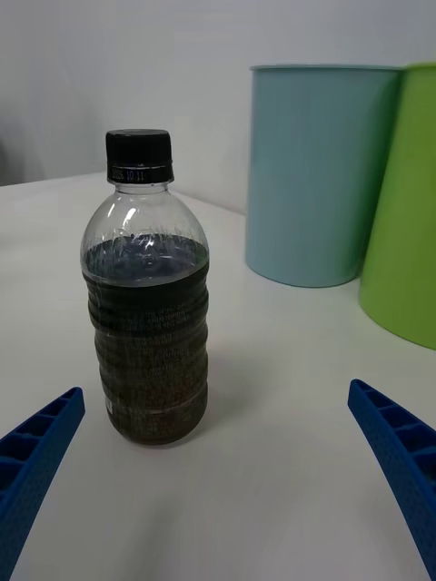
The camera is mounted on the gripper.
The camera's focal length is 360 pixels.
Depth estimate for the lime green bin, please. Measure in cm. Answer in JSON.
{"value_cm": 29.9}
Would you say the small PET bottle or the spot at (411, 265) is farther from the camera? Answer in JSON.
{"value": "spot at (411, 265)"}
